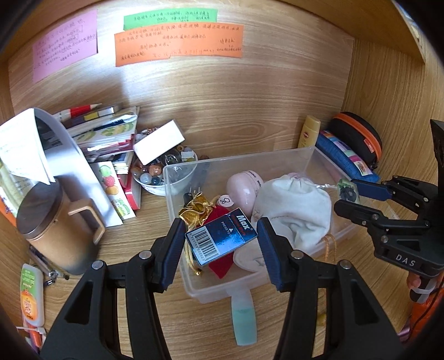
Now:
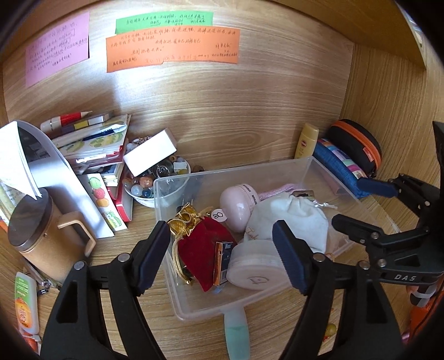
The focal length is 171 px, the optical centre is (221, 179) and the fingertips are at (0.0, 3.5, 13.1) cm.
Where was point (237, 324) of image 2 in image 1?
[244, 307]
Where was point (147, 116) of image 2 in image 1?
[155, 108]
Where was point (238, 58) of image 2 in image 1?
[242, 53]
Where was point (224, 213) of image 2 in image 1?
[231, 198]
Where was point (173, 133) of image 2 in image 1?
[180, 124]
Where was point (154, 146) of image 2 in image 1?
[162, 136]
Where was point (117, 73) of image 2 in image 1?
[126, 67]
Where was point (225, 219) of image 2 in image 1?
[232, 204]
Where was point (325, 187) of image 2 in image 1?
[327, 177]
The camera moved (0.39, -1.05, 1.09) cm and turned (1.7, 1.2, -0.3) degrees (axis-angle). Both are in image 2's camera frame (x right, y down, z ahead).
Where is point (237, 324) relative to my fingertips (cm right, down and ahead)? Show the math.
Same point in image 1: (244, 307)
Lens distortion: too large to triangulate
Depth ≈ 12.9 cm
Right of the camera ≈ 1.7 cm
Down from the camera ≈ 15.2 cm
Offset = (right, down, depth) − fingertips = (1.7, 15.2, 12.9) − (0.0, 3.5, 13.1) = (1.7, 11.7, -0.2) cm
Between the fingers? no
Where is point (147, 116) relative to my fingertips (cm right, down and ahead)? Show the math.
Same point in image 1: (155, 108)
Lens distortion: too large to triangulate
Depth ≈ 24.4 cm
Right of the camera ≈ -12.1 cm
Down from the camera ≈ -10.2 cm
Offset = (right, down, depth) − fingertips = (-12.1, -10.2, 24.4) − (0.0, 3.5, 13.1) = (-12.1, -13.7, 11.3) cm
Between the fingers? no
